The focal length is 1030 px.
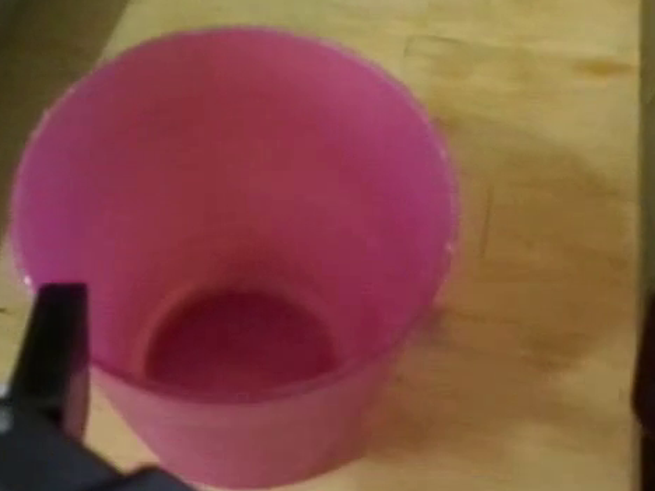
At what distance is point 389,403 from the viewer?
0.249 metres

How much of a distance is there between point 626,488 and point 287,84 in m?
0.119

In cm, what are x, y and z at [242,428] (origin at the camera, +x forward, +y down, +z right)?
(16.9, 3.0, -1.4)

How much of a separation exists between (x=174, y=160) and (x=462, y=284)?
0.088 metres

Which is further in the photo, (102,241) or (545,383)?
(545,383)

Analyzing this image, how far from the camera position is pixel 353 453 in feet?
0.793

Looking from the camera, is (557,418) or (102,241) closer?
(102,241)

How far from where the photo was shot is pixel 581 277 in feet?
0.883

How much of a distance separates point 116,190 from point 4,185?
0.263ft

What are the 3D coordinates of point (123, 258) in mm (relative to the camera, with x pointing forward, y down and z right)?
(222, 3, -45)

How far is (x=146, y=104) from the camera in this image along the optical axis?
19.8 centimetres

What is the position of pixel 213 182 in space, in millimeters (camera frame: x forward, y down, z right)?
(224, -14, -25)

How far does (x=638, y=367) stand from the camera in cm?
17.1

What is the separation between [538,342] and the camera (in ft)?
0.851

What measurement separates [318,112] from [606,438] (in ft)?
0.342

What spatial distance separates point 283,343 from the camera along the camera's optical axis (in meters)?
0.253

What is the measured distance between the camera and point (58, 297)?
0.143 meters

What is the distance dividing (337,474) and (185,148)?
0.083m

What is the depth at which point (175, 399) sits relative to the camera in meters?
0.154

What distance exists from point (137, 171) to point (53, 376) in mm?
90
